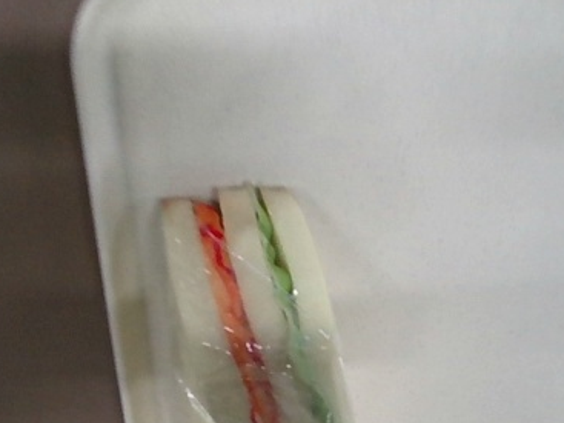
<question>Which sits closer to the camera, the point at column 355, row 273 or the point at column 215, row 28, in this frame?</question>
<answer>the point at column 215, row 28</answer>
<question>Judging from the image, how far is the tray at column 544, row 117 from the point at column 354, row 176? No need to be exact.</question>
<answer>approximately 7cm</answer>
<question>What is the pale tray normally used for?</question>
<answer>It is normally used for holding or carrying items such as food.</answer>
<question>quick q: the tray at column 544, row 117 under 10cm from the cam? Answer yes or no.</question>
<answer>no</answer>
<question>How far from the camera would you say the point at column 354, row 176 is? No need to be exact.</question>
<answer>approximately 22cm</answer>
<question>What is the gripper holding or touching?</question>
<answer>Nothing visible; no gripper is in view</answer>
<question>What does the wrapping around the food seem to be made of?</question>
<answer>Clear plastic film</answer>
